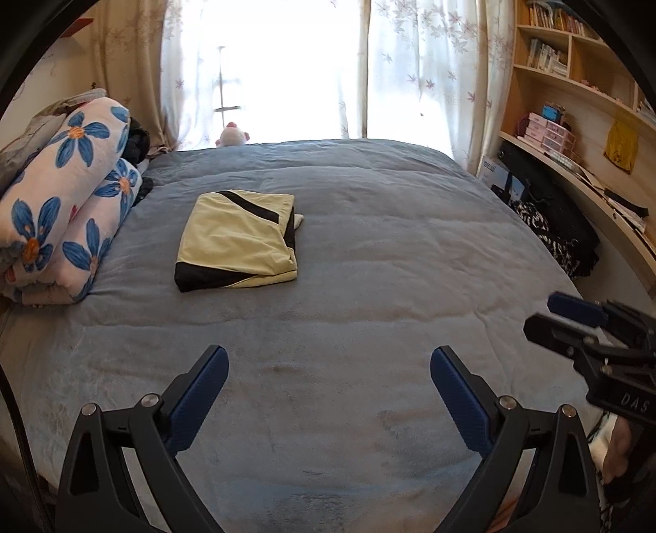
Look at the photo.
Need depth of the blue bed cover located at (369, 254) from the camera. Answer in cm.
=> 57.8
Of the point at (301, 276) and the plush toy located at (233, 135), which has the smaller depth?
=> point at (301, 276)
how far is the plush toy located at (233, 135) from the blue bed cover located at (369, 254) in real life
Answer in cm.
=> 107.1
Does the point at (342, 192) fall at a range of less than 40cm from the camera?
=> no
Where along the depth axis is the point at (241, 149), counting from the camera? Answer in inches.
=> 41.3
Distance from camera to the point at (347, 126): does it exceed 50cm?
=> yes
